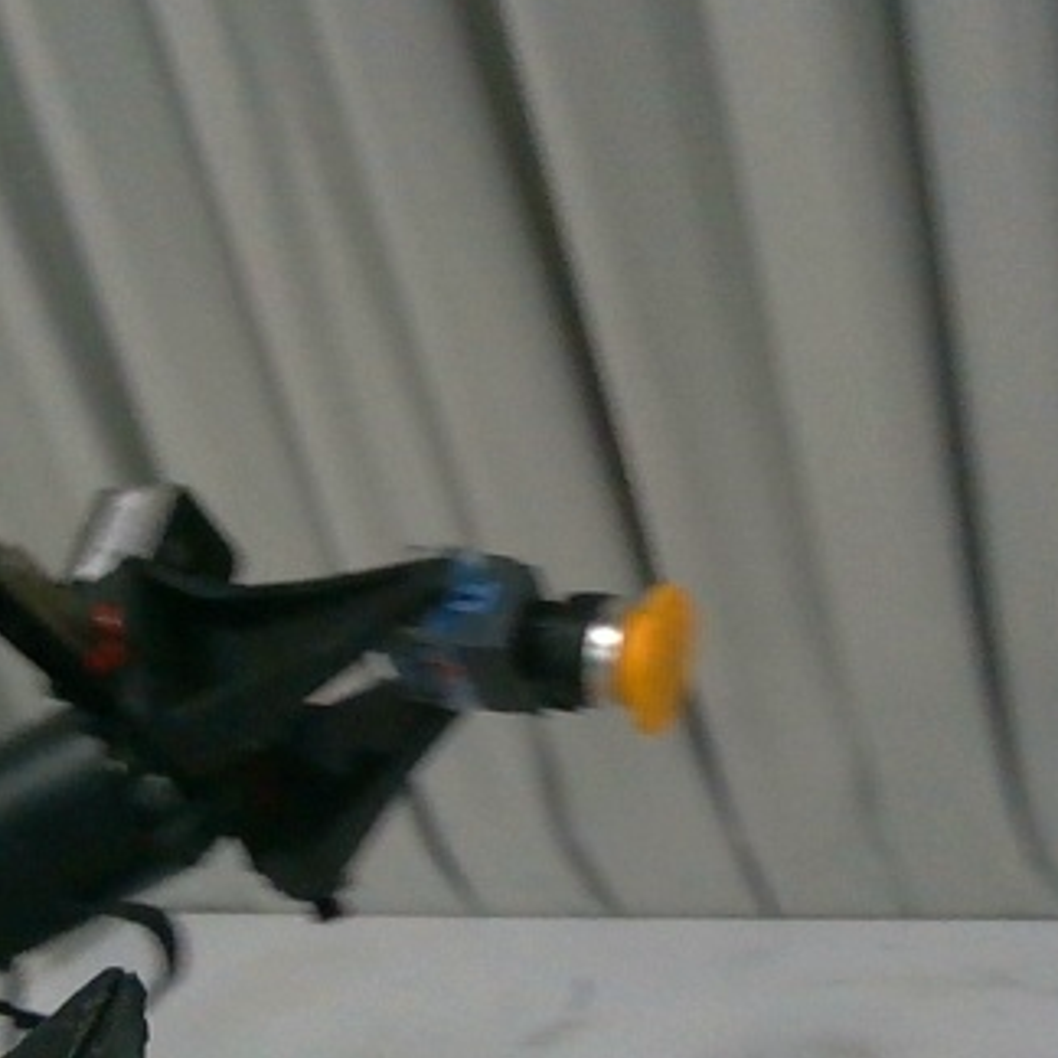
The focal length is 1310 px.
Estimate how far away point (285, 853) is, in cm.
35.1
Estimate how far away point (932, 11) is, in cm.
49.9
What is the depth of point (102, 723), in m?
0.322
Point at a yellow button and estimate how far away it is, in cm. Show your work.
Position in the image: (654, 674)
Opposite edges: (643, 728), (667, 587)
Size in pixels = sqrt((667 - 643)^2 + (728 - 587)^2) = 143 px
Real size ≈ 3.7 cm
Distance = focal length * real size / size in pixels = 1310 * 3.7 / 143 = 33.9 cm
